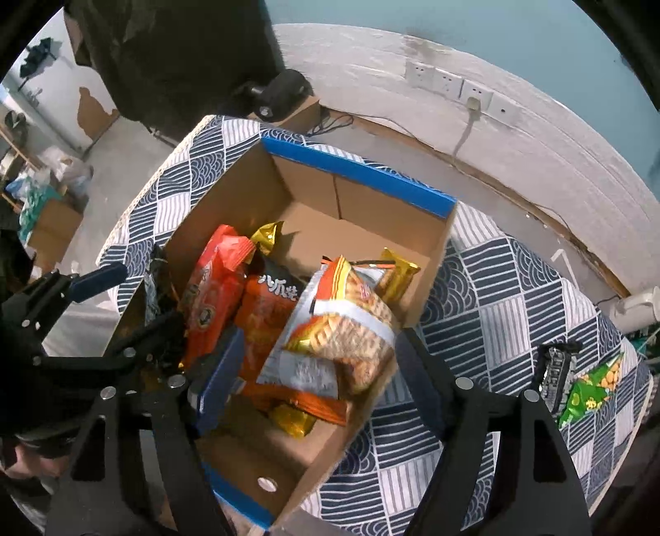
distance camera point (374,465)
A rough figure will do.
20 cm
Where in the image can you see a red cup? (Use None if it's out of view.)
None
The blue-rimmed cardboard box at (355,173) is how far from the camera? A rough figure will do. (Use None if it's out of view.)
23 cm
